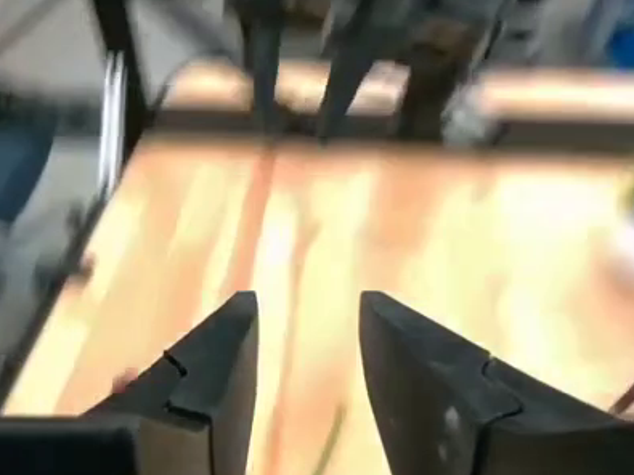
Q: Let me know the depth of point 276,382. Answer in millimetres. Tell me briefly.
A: Point 276,382 has a depth from the camera of 431 mm.
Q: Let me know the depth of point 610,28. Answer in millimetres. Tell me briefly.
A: Point 610,28 has a depth from the camera of 2430 mm.
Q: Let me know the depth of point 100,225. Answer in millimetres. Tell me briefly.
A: Point 100,225 has a depth from the camera of 547 mm.
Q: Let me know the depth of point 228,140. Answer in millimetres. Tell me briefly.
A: Point 228,140 has a depth from the camera of 656 mm.
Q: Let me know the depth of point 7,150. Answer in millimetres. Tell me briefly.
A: Point 7,150 has a depth from the camera of 1056 mm.
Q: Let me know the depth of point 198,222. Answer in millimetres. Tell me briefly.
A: Point 198,222 has a depth from the camera of 555 mm.
